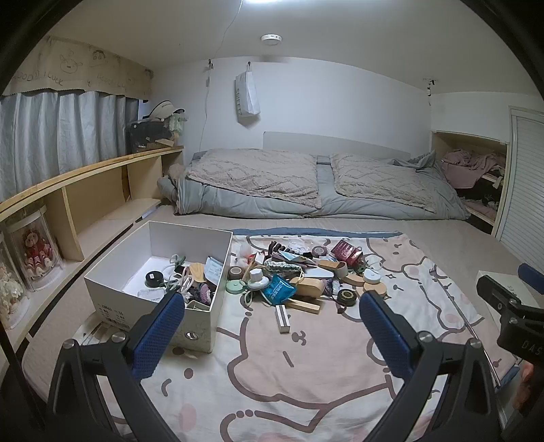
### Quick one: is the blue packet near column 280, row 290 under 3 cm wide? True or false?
false

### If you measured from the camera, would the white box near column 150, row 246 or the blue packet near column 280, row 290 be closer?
the blue packet

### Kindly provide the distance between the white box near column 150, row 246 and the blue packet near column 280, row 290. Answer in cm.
around 41.4 cm

